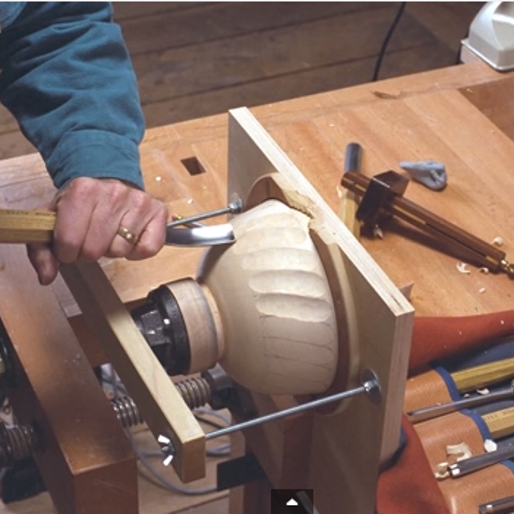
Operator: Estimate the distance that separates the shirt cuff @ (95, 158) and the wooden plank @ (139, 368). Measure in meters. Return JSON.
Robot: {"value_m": 0.23}
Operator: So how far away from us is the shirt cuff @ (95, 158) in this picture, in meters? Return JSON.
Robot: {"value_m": 1.52}
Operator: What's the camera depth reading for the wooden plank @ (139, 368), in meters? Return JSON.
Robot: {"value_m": 1.38}
